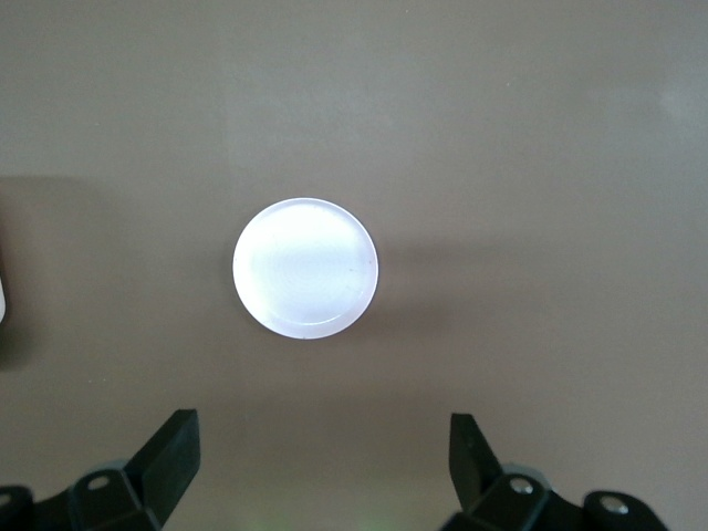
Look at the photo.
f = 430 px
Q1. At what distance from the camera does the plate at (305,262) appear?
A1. 56 cm

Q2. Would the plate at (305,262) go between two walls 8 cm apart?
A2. no

